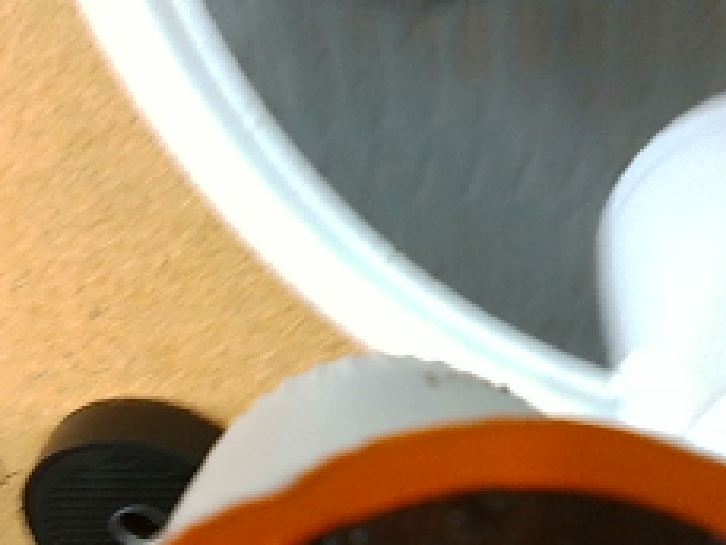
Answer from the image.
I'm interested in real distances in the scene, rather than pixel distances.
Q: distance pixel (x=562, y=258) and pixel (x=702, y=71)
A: The distance is about 0.046 metres.
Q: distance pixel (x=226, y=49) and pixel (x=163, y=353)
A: The distance is about 0.293 metres.
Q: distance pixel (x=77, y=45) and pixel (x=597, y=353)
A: The distance is about 0.253 metres.
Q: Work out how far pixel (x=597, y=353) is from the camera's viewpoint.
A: 0.209 metres, roughly.
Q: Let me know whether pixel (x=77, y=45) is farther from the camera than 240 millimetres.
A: Yes
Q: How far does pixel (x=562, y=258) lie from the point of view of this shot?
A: Looks like 0.198 metres.
